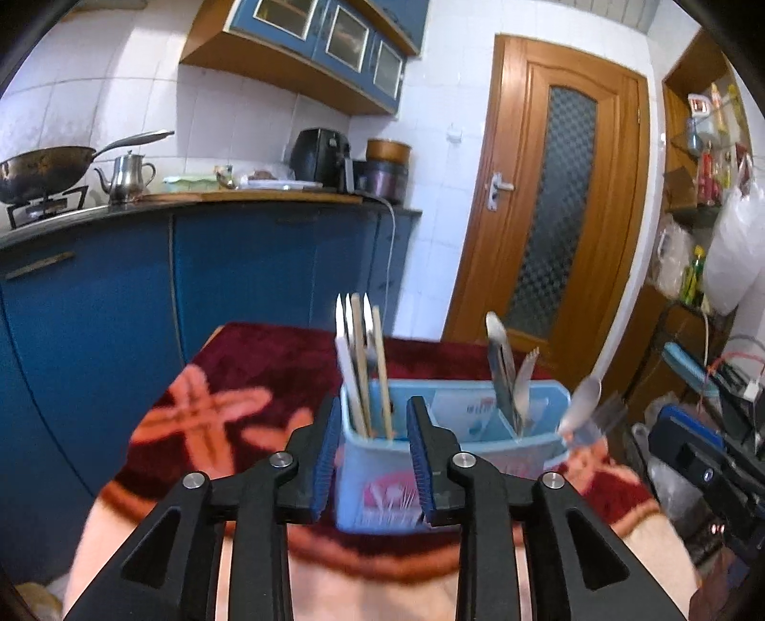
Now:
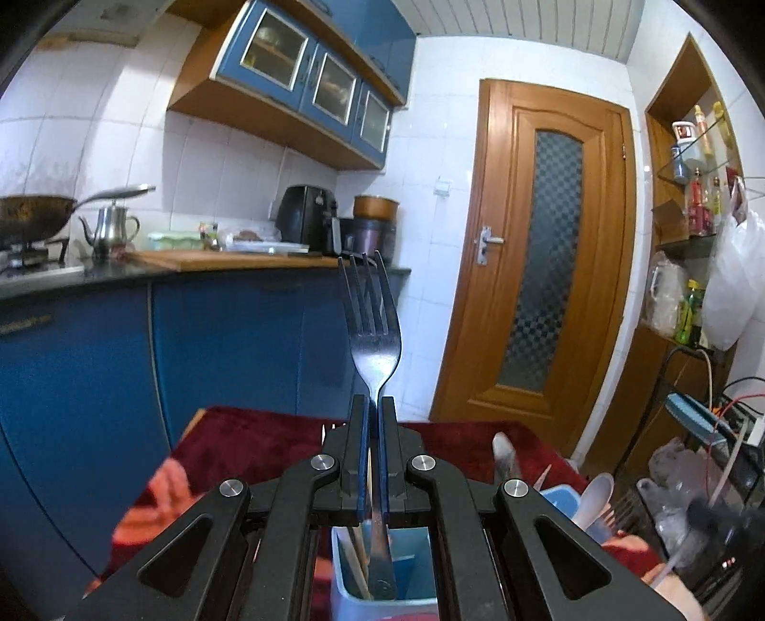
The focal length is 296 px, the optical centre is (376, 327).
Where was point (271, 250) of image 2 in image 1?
[286, 187]
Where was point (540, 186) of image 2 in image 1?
[553, 139]
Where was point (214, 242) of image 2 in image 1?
[229, 182]
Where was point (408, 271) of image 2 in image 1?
[418, 213]
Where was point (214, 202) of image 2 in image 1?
[229, 147]
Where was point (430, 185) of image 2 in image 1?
[442, 131]
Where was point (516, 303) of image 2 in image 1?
[525, 249]
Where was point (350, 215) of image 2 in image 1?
[363, 158]
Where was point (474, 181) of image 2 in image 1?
[486, 130]
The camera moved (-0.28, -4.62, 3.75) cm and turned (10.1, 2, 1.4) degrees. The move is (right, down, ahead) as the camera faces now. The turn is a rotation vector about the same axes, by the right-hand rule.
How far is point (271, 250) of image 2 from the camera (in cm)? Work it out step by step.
Match in image 1: (286, 187)
Lens distortion: too large to triangulate
Estimated depth ≈ 82.4 cm
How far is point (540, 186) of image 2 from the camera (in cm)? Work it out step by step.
Match in image 1: (553, 139)
Lens distortion: too large to triangulate
Estimated depth ≈ 109.0 cm
